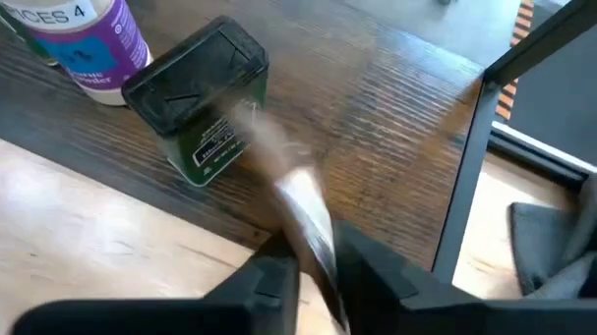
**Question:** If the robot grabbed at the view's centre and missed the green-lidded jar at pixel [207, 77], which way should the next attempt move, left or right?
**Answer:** left

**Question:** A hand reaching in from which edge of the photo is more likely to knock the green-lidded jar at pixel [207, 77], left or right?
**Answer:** left

